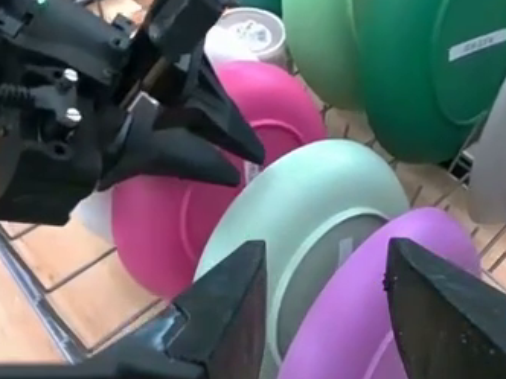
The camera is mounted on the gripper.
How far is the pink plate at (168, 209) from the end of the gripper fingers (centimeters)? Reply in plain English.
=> Approximately 21.5 cm.
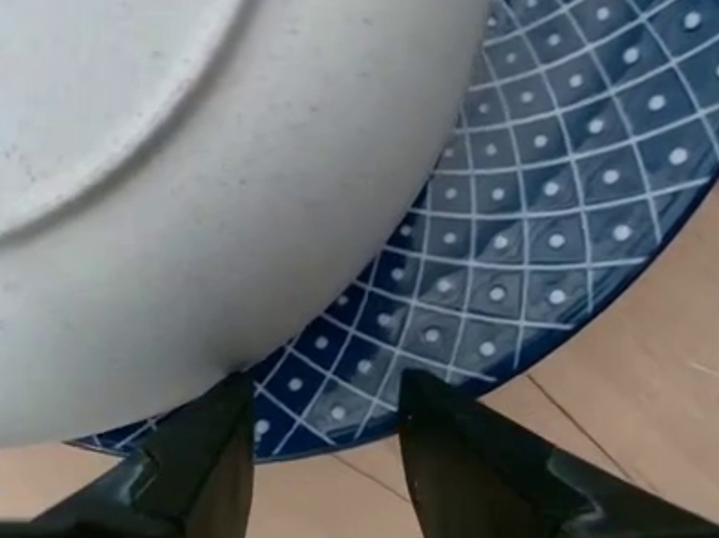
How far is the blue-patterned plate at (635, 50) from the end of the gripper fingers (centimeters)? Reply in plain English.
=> Approximately 7.8 cm.
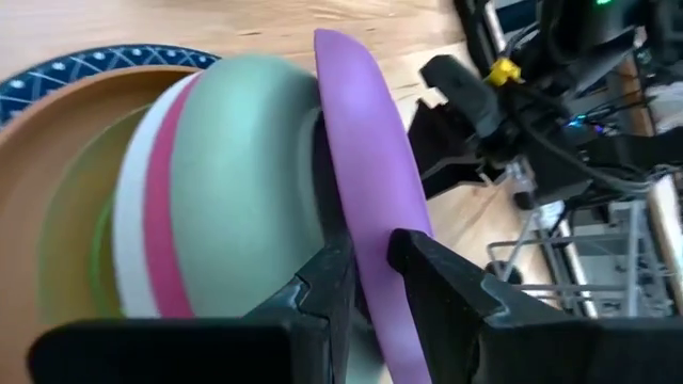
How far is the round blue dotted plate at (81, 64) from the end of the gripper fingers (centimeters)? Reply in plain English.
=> Approximately 14.4 cm.
